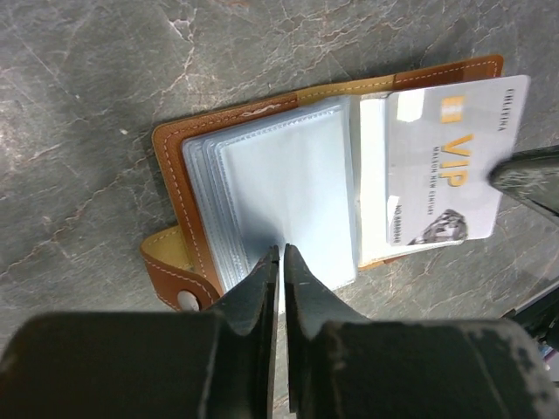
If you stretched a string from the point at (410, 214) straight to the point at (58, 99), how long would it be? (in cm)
It comes to 15.1 cm.
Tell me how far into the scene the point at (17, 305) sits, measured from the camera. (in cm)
Around 12.2 cm.
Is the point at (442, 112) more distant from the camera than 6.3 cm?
yes
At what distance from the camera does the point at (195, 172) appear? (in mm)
Roughly 122 mm.
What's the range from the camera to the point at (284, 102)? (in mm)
Around 134 mm.
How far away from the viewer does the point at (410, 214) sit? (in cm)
Looks like 16.9 cm.
